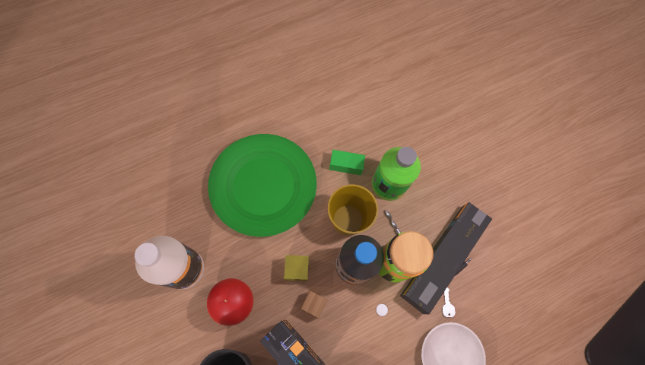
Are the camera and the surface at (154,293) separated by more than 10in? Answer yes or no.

Yes.

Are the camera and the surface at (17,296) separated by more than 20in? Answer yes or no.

Yes.

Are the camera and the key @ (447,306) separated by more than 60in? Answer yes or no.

No.

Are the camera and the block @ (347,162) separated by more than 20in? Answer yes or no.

Yes.

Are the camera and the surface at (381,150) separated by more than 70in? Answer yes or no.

No.

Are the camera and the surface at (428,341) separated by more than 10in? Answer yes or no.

Yes.

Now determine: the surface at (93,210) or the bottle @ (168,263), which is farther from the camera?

The surface at (93,210).

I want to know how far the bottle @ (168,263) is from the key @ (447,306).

About 18in.

